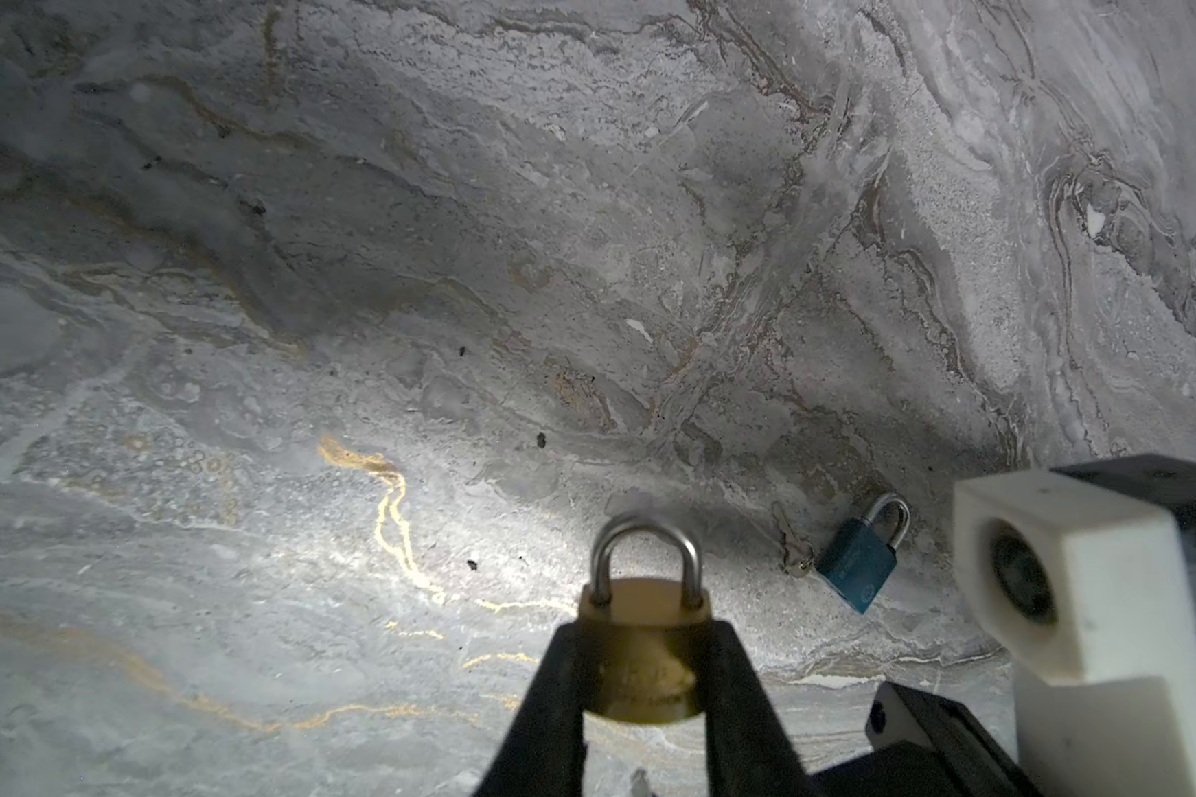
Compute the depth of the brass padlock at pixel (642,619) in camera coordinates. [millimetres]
about 83 millimetres
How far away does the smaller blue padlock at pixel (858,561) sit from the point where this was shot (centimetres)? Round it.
about 24 centimetres
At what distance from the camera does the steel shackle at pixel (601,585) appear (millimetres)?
about 87 millimetres
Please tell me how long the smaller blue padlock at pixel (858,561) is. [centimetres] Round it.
about 6 centimetres
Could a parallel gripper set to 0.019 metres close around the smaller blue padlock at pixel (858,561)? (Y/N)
N
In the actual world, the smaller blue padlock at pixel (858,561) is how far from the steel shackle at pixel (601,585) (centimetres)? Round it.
about 20 centimetres
